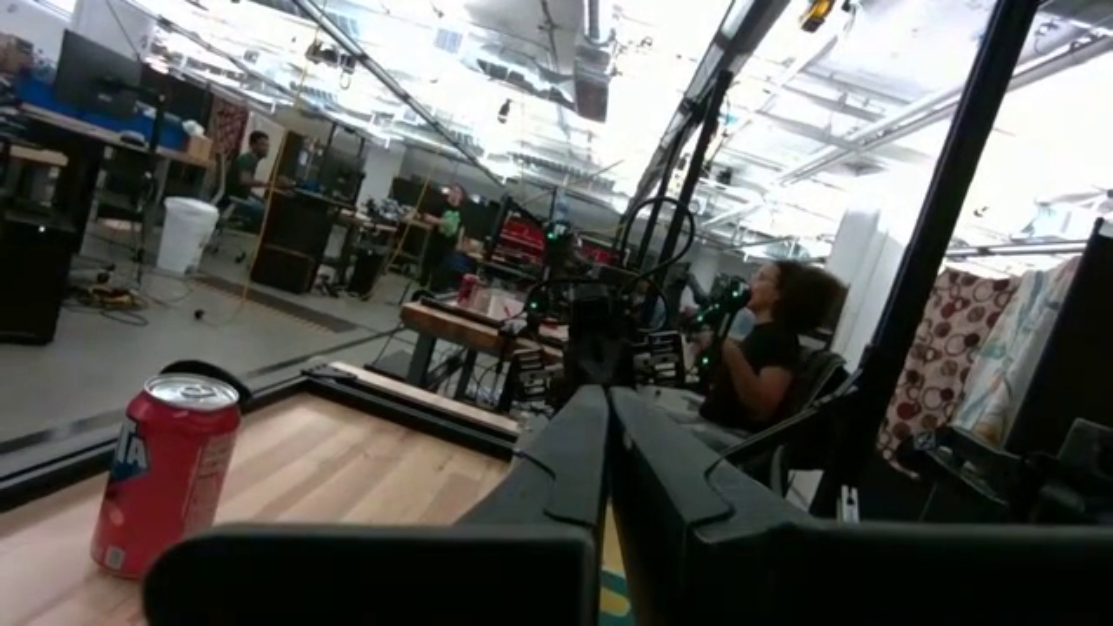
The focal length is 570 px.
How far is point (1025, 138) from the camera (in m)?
3.58
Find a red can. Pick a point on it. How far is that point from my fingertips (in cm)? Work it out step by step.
Where the fingertips would meet: at (612, 416), depth: about 11.0 cm
Red can: at (176, 444), depth: about 35.5 cm
Forward = object depth - fingertip depth = 35.5 - 11.0 = 24.5 cm
Right of the fingertips: about -25.4 cm
Down from the fingertips: about 6.1 cm
Distance = sqrt(forward^2 + right^2 + down^2) = sqrt(24.5^2 + (-25.4)^2 + 6.1^2) = 35.8 cm
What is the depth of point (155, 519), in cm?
36.1
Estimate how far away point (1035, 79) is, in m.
3.12
